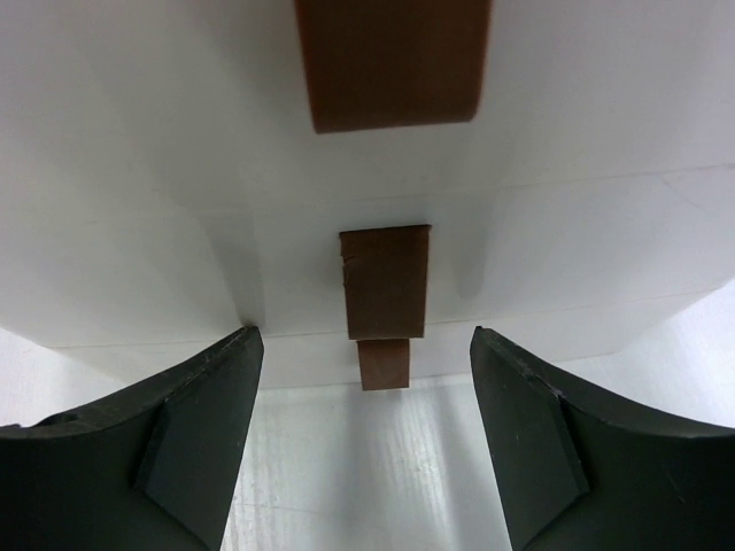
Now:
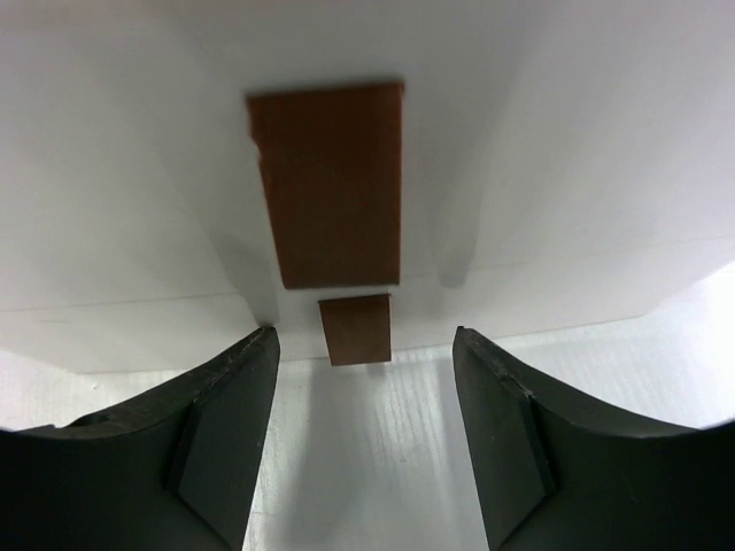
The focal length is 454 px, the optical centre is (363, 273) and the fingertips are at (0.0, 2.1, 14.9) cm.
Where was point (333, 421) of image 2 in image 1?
[360, 436]
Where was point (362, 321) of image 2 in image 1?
[388, 357]
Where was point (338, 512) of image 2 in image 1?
[364, 510]
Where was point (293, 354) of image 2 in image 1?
[329, 380]
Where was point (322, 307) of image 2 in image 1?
[359, 345]
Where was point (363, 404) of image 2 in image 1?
[384, 422]
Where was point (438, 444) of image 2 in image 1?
[447, 456]
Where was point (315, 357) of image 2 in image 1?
[346, 383]
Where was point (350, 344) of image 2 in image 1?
[379, 375]
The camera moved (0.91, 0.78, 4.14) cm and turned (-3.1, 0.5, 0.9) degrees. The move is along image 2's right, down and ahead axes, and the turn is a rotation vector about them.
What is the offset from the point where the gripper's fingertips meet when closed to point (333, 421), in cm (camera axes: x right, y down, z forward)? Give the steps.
Match in image 1: (360, 436)
Lens distortion: small
Corrected for the turn = (360, 436) rotated by (3.1, -0.5, -0.9) degrees = (358, 409)
Disparity in x = 358 - 333 = 25 px
Pixels from centre = 358 - 363 = -5 px
Depth = (focal length × move right - pixels from centre × move ahead) / disparity = (454 × 0.91 - (-5) × 4.14) / 25 = (413.14 - (-20.7)) / 25 = 433.84 / 25 = 17.4 cm
Right of the camera = (x - centre x) × depth / focal length = (333 - 363) × 17.4 / 454 = -1.1 cm
Down from the camera = (y - centre y) × depth / focal length = (421 - 273) × 17.4 / 454 = 5.7 cm
Offset = (right, down, depth) - fingertips = (-1.1, 5.7, 17.4) - (0.0, 2.1, 14.9) = (-1.1, 3.6, 2.5) cm
Between the fingers? no
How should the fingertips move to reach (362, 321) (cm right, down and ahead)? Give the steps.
Match in image 1: (388, 357)
Lens distortion: small
Corrected for the turn = (388, 357) rotated by (3.1, -0.5, -0.9) degrees = (385, 331)
Disparity in x = 385 - 362 = 23 px
Pixels from centre = 385 - 363 = 22 px
Depth = (focal length × move right - pixels from centre × move ahead) / disparity = (454 × 0.91 - 22 × 4.14) / 23 = (413.14 - 91.08) / 23 = 322.06 / 23 = 14.0 cm
Right of the camera = (x - centre x) × depth / focal length = (362 - 363) × 14.0 / 454 = 0.0 cm
Down from the camera = (y - centre y) × depth / focal length = (321 - 273) × 14.0 / 454 = 1.5 cm
Offset = (right, down, depth) - fingertips = (0.0, 1.5, 14.0) - (0.0, 2.1, 14.9) = (0.0, -0.6, -0.9) cm
Between the fingers? maybe
